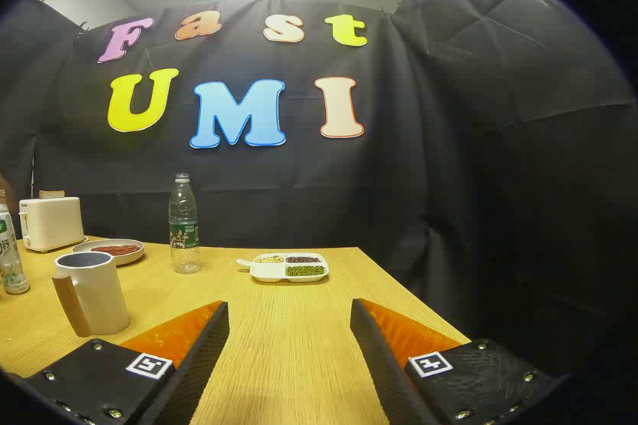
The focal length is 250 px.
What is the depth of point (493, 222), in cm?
56.0
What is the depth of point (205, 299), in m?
0.347
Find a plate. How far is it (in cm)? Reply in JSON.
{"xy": [122, 259], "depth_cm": 46.9}
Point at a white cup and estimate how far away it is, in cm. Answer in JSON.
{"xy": [91, 275], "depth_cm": 19.4}
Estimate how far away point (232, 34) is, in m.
0.831
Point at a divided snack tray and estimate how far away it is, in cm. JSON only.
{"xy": [265, 271], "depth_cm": 46.7}
